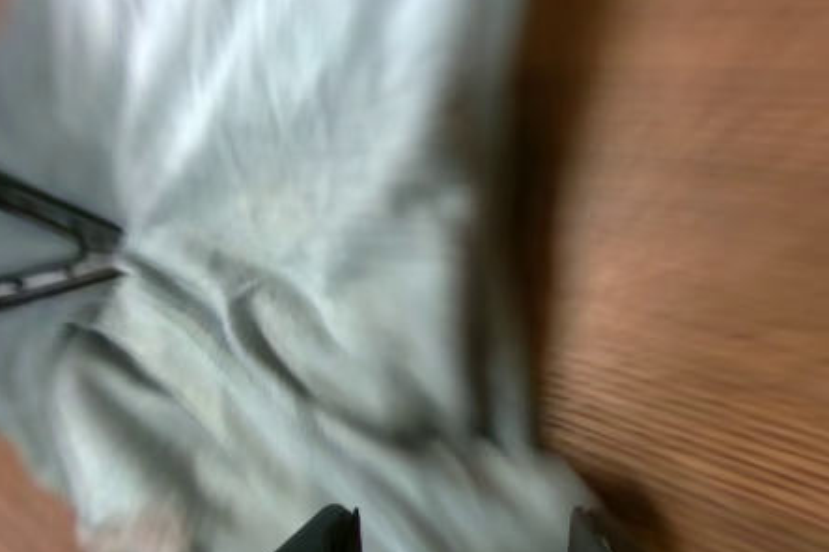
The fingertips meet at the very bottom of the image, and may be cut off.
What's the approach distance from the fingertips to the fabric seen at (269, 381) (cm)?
approx. 7.5 centimeters
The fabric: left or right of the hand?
left
